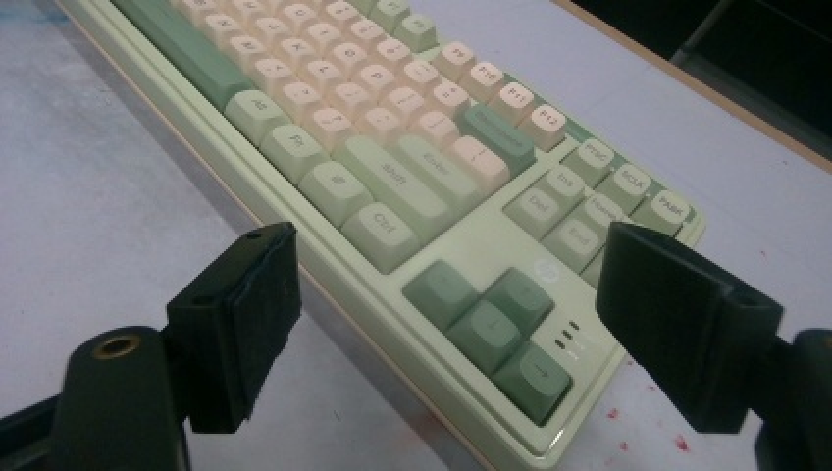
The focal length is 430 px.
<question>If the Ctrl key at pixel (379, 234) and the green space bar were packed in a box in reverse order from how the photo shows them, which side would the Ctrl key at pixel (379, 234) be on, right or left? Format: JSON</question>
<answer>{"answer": "left"}</answer>
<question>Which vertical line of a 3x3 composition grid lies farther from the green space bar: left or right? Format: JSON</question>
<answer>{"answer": "right"}</answer>
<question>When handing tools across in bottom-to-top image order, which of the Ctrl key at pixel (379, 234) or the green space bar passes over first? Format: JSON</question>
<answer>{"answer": "the Ctrl key"}</answer>
